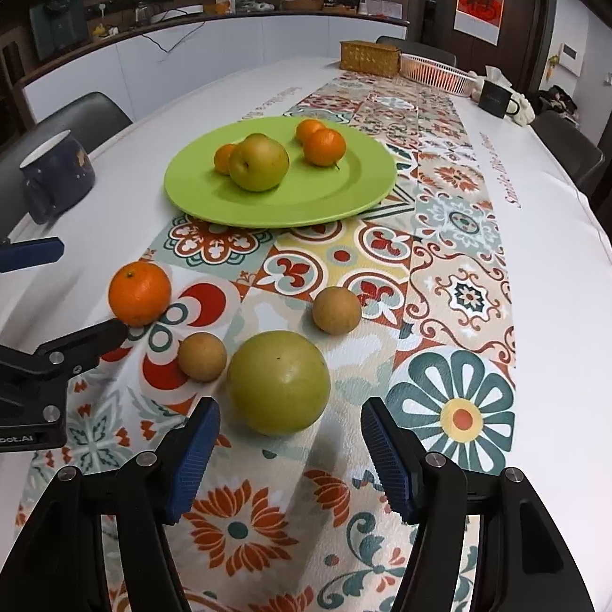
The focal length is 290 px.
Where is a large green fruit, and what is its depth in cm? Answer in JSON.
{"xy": [278, 382], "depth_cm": 11.3}
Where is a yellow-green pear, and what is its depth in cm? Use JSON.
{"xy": [258, 163], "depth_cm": 19.8}
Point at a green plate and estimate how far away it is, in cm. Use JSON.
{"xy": [334, 198], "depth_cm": 21.2}
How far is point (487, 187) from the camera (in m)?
0.262
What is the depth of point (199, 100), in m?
0.423
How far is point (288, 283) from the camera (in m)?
0.188
